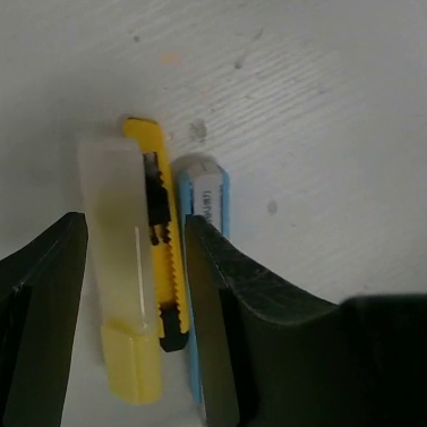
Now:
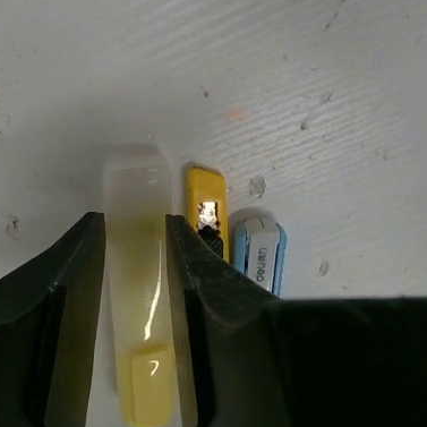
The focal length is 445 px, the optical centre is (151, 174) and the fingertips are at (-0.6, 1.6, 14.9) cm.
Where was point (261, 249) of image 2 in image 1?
[205, 193]
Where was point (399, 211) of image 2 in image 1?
[338, 144]
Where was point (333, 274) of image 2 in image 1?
[282, 213]
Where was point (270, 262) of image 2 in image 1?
[215, 204]
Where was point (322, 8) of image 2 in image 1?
out of view
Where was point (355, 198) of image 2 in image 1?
[296, 135]
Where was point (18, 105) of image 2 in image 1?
out of view
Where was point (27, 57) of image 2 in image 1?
out of view
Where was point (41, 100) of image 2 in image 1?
out of view
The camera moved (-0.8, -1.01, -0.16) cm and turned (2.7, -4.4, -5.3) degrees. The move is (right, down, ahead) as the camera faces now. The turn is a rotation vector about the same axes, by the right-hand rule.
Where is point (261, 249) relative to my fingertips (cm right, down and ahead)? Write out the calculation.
Match in image 1: (205, 193)
Lens distortion: small
Without the rotation = (205, 193) rotated by (-2.7, 4.4, 5.3) degrees = (237, 221)
Shift in y = 221 − 249 = -28 px
Pixels from centre = 221 − 174 = 47 px
Depth = (focal length × move down − pixels from centre × move ahead) / shift = (445 × (-1.01) − 47 × (-0.16)) / (-28) = (-449.45 − (-7.52)) / (-28) = -441.93 / (-28) = 15.8 cm
Right of the camera = (x − centre x) × depth / focal length = (261 − 151) × 15.8 / 445 = 3.9 cm
Down from the camera = (y − centre y) × depth / focal length = (249 − 174) × 15.8 / 445 = 2.7 cm
Offset = (right, down, depth) − fingertips = (3.9, 2.7, 15.8) − (-0.6, 1.6, 14.9) = (4.5, 1.1, 0.9) cm
Between the fingers? maybe
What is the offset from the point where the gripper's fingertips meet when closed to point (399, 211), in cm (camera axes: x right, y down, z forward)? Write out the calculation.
Match in image 1: (338, 144)
Lens distortion: small
Without the rotation = (338, 144) rotated by (-2.7, 4.4, 5.3) degrees = (380, 184)
Shift in y = 184 − 211 = -27 px
Pixels from centre = 184 − 174 = 10 px
Depth = (focal length × move down − pixels from centre × move ahead) / shift = (445 × (-1.01) − 10 × (-0.16)) / (-27) = (-449.45 − (-1.6)) / (-27) = -447.85 / (-27) = 16.6 cm
Right of the camera = (x − centre x) × depth / focal length = (399 − 151) × 16.6 / 445 = 9.3 cm
Down from the camera = (y − centre y) × depth / focal length = (211 − 174) × 16.6 / 445 = 1.4 cm
Offset = (right, down, depth) − fingertips = (9.3, 1.4, 16.6) − (-0.6, 1.6, 14.9) = (9.9, -0.2, 1.7) cm
Between the fingers? no
